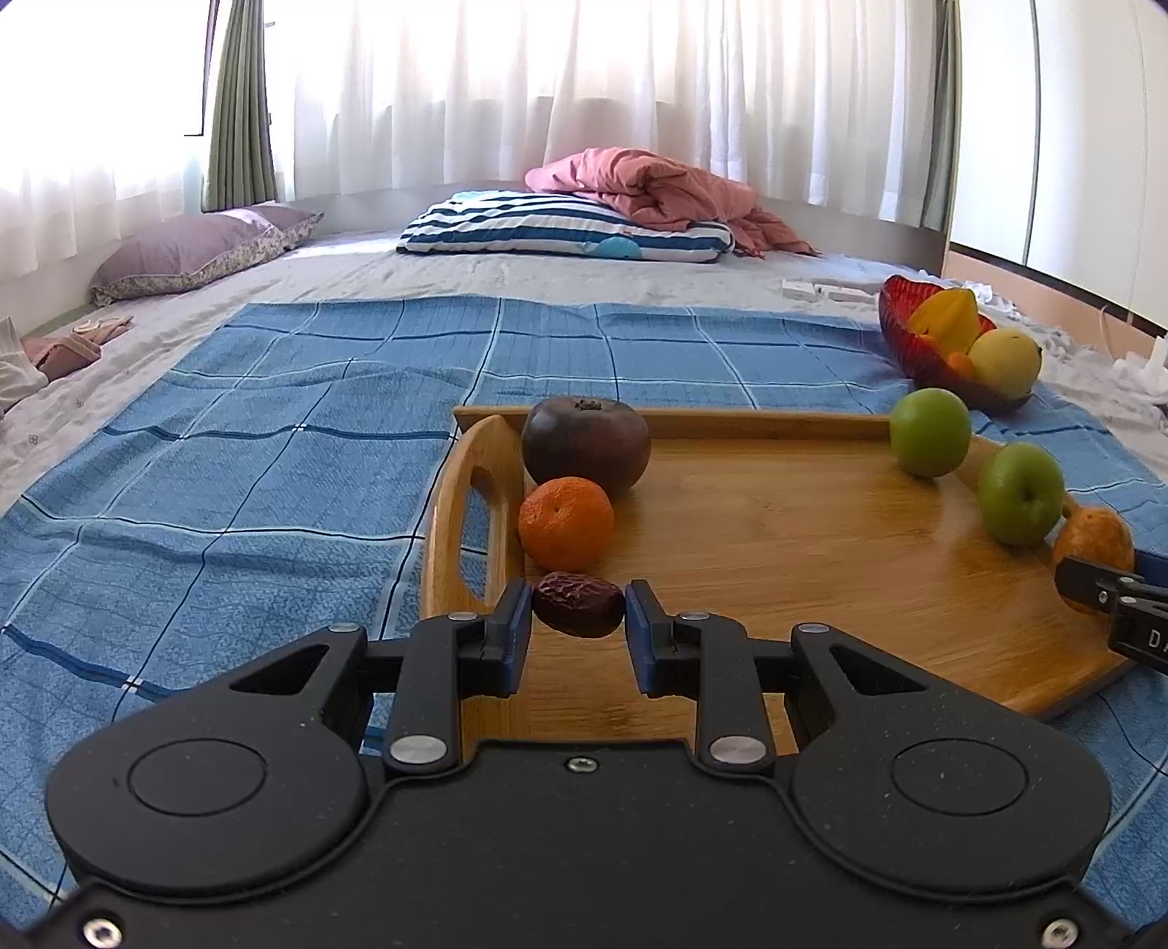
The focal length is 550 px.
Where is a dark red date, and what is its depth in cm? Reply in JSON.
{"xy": [579, 612], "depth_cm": 13.8}
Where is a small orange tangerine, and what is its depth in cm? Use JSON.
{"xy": [566, 523], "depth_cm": 21.0}
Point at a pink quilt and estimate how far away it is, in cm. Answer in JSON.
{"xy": [658, 183], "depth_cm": 100.3}
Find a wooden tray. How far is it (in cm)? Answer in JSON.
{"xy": [804, 555], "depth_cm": 23.8}
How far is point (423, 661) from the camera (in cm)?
8.4
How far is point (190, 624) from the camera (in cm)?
18.1
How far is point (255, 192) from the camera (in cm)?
123.3
